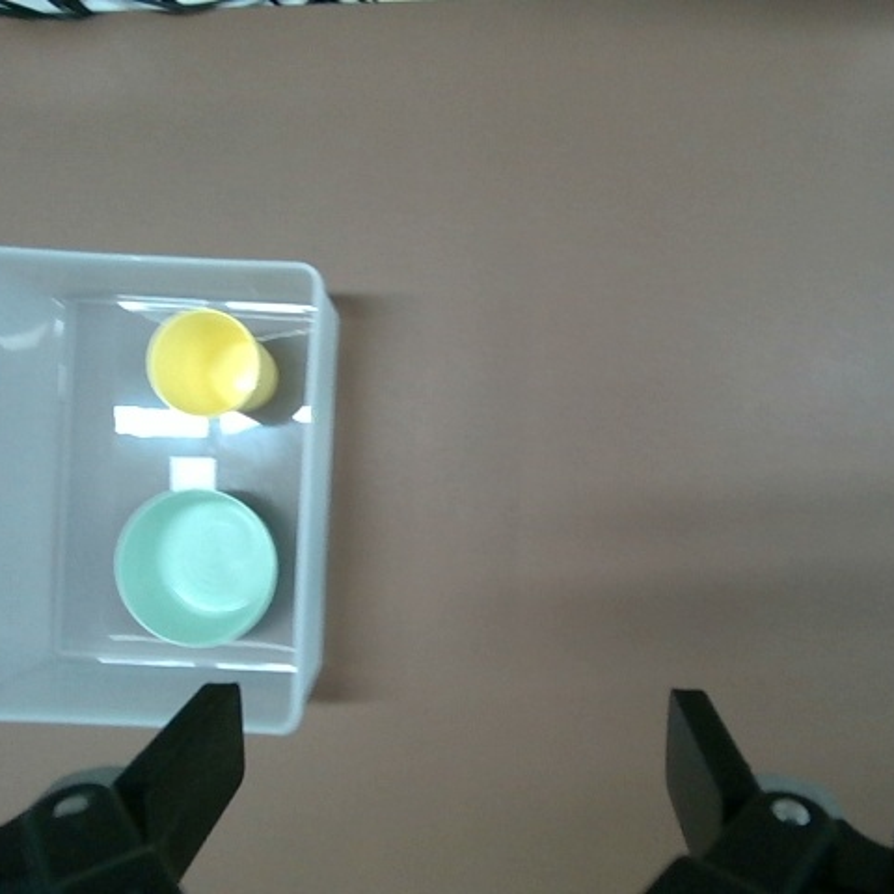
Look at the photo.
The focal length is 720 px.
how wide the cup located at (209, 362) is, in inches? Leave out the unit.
3.6
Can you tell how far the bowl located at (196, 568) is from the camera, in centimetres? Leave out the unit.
58.6
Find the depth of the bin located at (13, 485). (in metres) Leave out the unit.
0.542
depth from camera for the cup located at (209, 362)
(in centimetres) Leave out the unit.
56.1
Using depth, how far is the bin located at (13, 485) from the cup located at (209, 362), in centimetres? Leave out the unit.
17.2
